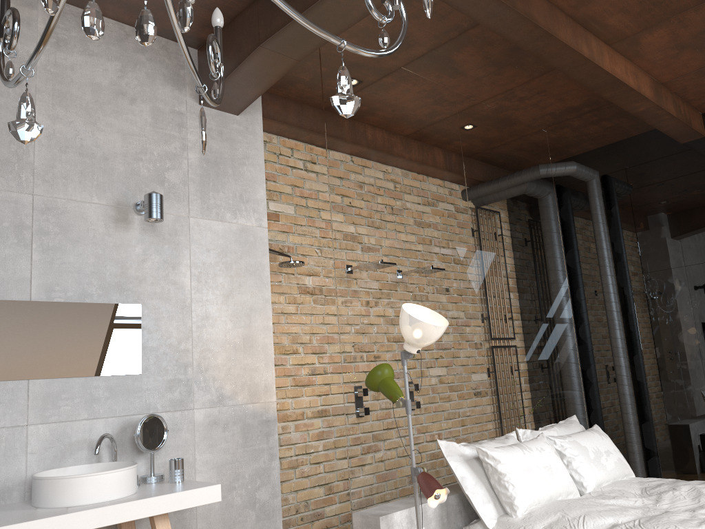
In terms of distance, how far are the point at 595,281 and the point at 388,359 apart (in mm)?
3401

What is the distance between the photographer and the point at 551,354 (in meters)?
5.06

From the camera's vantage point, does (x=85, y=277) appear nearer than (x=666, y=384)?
Yes

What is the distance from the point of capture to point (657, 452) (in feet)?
18.6

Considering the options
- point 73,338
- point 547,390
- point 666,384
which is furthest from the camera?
point 666,384

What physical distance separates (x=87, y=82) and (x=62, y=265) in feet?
3.45

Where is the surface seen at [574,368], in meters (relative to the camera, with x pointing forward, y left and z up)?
(5.28, -1.92, -0.90)

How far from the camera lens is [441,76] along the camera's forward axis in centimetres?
455

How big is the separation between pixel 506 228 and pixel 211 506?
9.94ft

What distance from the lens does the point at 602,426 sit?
6064mm

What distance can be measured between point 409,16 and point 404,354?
207 centimetres

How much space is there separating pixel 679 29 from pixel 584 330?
10.3ft

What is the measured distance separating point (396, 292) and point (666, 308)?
3.24 m

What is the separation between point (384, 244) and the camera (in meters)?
3.88

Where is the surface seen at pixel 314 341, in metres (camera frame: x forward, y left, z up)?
(4.71, 0.29, -0.59)

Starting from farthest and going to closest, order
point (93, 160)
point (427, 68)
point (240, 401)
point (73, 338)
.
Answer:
point (427, 68) → point (240, 401) → point (93, 160) → point (73, 338)

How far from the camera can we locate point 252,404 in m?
3.73

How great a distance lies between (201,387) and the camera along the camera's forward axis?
3516 mm

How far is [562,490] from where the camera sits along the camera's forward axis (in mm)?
3595

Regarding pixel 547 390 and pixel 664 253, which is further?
pixel 664 253

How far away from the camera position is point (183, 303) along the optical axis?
139 inches

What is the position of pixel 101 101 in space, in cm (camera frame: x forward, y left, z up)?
(342, 141, 91)
